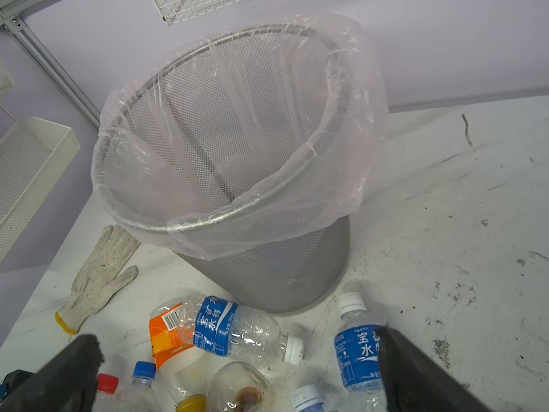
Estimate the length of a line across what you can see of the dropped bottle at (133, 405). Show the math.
True span ~ 6.1 cm
Edges: (113, 402), (159, 410)
Span in pixels = sqrt((159 - 113)**2 + (410 - 402)**2) = 47 px
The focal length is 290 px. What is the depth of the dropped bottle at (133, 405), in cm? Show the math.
Depth = focal length * true span / span in pixels = 290 * 6.1 / 47 = 37.6 cm
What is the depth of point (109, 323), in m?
0.523
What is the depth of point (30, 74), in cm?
69.9
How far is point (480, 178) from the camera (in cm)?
42.5
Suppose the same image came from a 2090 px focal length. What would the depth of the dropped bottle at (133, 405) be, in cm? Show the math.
Depth = focal length * true span / span in pixels = 2090 * 6.1 / 47 = 271.3 cm
